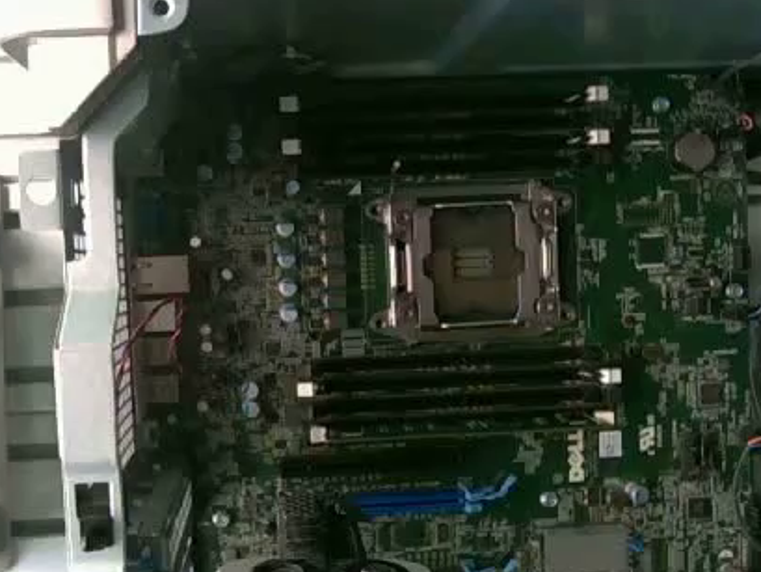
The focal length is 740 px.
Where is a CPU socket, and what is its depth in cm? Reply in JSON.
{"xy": [475, 250], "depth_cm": 35.9}
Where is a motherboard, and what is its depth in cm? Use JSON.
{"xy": [441, 312], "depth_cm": 35.9}
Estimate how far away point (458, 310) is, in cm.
35.9
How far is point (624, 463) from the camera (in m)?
0.37
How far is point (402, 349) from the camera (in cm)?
36.1
